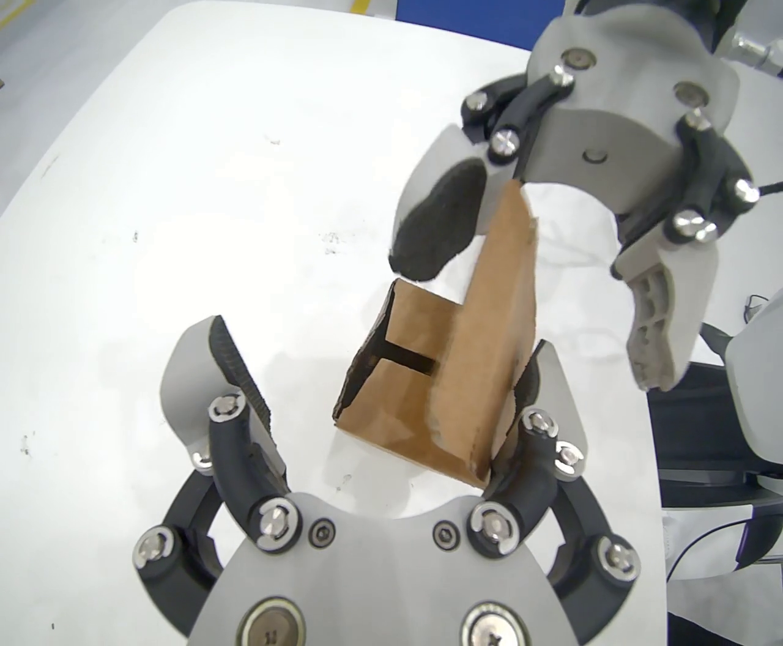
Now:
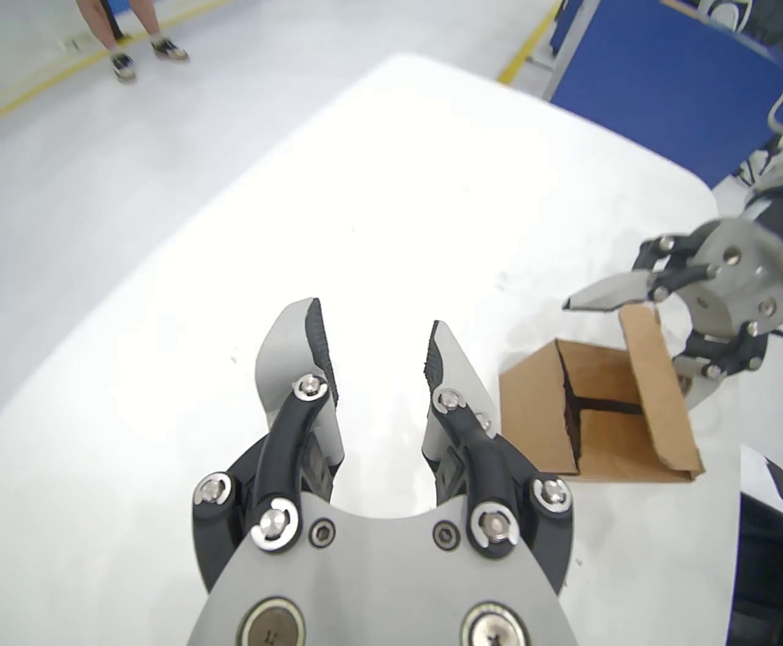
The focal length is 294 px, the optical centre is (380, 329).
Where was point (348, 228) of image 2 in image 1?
[132, 238]
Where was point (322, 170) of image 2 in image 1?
[90, 175]
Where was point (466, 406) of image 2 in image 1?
moved
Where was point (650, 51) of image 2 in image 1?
out of view
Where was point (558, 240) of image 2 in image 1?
[394, 174]
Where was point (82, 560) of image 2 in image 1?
out of view
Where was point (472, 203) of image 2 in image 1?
[285, 158]
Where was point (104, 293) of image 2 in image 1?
out of view
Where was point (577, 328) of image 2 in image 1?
hidden
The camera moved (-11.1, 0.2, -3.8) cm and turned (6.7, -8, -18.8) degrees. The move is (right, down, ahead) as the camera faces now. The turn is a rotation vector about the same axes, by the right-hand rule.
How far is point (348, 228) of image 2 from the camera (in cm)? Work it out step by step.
In image 1: (132, 238)
Lens distortion: too large to triangulate
Depth by eye: about 31.5 cm
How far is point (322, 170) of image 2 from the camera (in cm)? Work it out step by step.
In image 1: (90, 175)
Lens distortion: too large to triangulate
Depth by eye: about 35.1 cm
